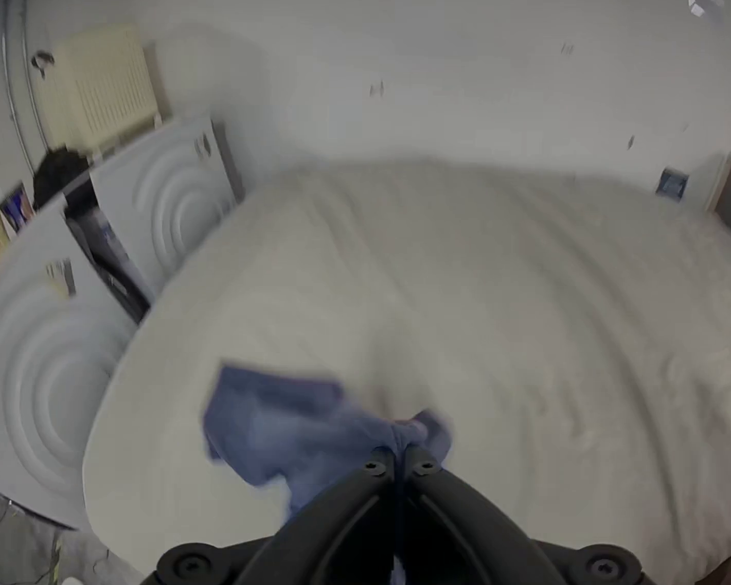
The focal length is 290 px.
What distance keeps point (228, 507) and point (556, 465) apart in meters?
0.42

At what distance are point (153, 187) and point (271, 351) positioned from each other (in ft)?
2.06

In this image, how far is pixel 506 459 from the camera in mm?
283

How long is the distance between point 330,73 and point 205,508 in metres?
1.17

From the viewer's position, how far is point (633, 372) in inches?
12.39

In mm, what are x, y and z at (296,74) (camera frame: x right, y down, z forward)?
(-261, -771, 844)

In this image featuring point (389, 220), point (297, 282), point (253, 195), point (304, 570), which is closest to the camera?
point (304, 570)

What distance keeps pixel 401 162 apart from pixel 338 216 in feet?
1.53

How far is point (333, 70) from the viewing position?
82.1 cm

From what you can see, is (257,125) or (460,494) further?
(257,125)

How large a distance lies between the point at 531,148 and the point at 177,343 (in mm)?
1189

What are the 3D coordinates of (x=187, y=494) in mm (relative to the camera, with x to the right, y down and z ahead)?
(-254, 265, 291)

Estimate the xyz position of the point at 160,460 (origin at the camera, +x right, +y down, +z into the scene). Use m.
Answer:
(-0.319, 0.241, 0.326)

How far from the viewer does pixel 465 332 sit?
41.9 cm

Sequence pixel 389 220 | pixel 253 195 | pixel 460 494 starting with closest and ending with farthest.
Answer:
pixel 460 494
pixel 389 220
pixel 253 195

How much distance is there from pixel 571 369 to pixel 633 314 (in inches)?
8.49

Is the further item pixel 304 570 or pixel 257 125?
pixel 257 125

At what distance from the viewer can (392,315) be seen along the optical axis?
17.96 inches

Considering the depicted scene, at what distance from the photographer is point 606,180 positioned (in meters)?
0.82

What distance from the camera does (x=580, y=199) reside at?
698mm

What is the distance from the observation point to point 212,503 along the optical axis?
282 mm

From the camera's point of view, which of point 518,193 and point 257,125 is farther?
point 257,125

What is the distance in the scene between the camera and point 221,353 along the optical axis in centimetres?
45.3
